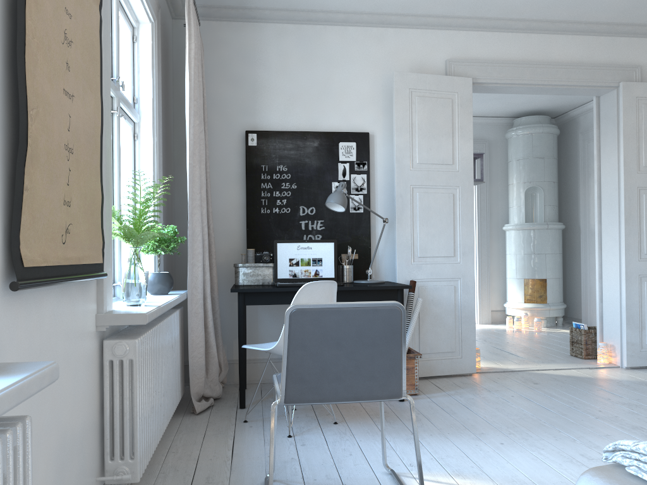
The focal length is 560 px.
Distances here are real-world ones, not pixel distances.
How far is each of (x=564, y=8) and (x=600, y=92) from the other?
867 mm

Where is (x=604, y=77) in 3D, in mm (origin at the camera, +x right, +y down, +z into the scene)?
(2311, -1436, 4600)

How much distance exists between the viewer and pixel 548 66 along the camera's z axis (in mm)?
4538

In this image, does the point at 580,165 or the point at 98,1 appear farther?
the point at 580,165

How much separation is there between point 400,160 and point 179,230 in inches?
68.6

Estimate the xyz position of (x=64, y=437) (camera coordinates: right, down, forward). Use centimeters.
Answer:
(-80, 57, 172)

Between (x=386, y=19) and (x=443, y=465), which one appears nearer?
(x=443, y=465)

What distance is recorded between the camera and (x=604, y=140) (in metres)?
4.83

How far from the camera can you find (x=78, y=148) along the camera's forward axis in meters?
1.76

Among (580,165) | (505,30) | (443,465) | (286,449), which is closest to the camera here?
(443,465)

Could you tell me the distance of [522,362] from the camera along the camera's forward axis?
16.1ft

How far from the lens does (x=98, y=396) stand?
2.10 metres

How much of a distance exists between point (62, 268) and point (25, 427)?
2.06ft

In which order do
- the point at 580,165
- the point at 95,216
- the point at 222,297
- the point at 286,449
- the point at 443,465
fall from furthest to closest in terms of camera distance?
the point at 580,165 > the point at 222,297 > the point at 286,449 > the point at 443,465 > the point at 95,216

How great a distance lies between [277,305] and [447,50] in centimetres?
243

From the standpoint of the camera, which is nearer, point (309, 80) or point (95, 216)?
point (95, 216)

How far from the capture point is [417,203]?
4278mm

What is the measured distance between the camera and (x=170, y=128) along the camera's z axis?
4.05m

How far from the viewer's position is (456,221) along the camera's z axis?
4.38 m

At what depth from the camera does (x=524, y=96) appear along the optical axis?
664 centimetres

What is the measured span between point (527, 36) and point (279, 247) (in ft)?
8.83

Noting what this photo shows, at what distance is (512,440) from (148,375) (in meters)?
1.84

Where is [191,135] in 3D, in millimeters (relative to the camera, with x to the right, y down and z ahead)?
(-785, -697, 3324)
